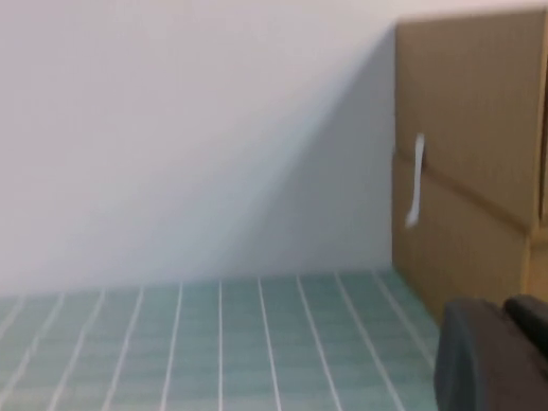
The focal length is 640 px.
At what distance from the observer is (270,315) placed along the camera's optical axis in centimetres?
69.8

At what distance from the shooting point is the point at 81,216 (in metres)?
0.731

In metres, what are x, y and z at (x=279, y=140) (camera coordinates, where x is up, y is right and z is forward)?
(0.075, 0.006, 0.734)

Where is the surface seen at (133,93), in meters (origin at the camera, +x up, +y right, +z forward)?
(0.122, -0.154, 0.696)

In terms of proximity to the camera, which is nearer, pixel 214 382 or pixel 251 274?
pixel 214 382

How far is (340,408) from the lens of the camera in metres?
0.523

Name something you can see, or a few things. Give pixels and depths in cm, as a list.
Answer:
- plain white wall [125,105]: 69.8 cm

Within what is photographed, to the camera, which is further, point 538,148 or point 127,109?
point 127,109

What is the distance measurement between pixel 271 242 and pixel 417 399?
29.2 centimetres

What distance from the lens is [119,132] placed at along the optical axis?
70.6 cm

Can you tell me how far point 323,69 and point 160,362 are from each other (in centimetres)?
35.8

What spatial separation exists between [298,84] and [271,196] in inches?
5.26

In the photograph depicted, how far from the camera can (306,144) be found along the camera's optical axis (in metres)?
0.739

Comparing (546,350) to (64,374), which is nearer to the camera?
(546,350)

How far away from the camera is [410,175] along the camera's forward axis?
69.3 cm

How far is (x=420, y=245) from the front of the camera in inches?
26.89

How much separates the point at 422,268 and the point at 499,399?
620mm

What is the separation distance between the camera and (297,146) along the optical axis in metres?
0.738
